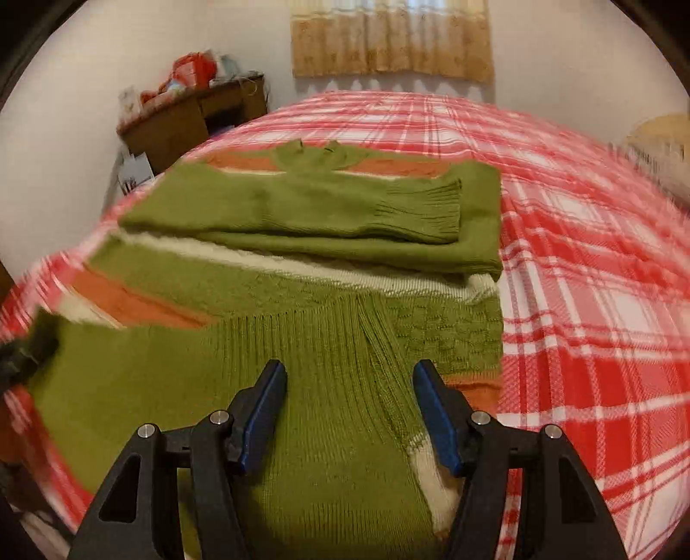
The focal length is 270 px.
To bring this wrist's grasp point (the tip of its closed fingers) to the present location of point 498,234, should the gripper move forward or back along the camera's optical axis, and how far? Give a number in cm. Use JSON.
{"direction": "forward", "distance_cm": 2.3}

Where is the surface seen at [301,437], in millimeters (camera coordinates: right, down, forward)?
(-18, 55, 92)

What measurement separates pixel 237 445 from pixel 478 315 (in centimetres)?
11.2

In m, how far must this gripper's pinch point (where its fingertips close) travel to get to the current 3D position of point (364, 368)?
0.022

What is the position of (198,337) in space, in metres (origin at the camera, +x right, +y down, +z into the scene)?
(-0.079, 0.023, 0.126)

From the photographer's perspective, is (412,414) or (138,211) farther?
(138,211)

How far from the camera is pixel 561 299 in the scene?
0.129m

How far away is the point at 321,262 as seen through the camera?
6.24 inches

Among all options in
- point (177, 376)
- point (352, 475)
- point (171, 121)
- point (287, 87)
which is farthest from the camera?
point (287, 87)

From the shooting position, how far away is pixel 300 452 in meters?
0.087

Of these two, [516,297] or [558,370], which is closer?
[558,370]

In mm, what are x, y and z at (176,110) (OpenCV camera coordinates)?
(-977, -1056, 999)

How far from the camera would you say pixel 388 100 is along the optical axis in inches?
25.91

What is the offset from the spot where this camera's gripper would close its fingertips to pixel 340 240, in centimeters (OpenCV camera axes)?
(-0.5, -7.1, 3.5)

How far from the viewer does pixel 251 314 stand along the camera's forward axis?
0.440 ft

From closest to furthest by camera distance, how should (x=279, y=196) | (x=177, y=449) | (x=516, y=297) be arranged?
(x=177, y=449), (x=516, y=297), (x=279, y=196)

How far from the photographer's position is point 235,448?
6.4 centimetres

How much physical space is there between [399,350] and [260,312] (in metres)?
0.075

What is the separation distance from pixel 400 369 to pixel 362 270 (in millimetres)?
65

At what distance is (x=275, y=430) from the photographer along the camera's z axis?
0.306 ft

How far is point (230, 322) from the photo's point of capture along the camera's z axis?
5.07 inches

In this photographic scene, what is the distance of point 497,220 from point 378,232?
0.294 feet

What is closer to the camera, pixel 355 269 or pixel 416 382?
pixel 416 382

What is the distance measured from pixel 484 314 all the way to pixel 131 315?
21.8cm

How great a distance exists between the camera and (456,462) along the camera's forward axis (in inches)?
2.37

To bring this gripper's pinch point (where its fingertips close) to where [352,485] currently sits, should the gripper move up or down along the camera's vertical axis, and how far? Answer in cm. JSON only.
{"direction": "down", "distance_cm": 3.1}

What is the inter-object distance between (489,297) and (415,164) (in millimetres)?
191
